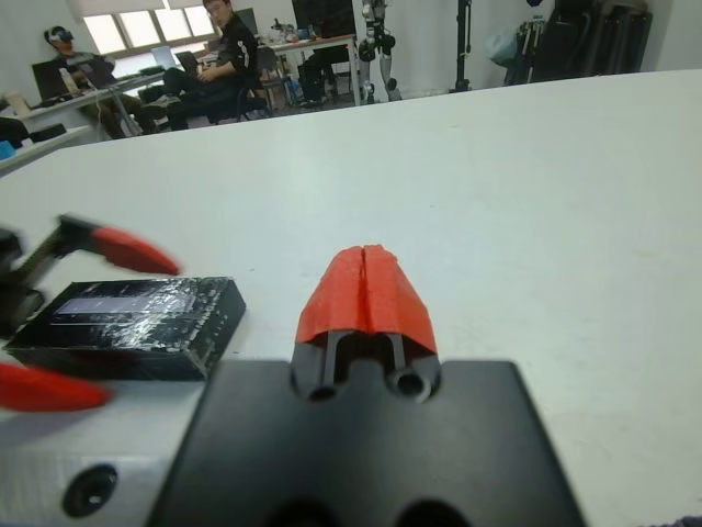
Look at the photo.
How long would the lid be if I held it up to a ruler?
4.4 inches.
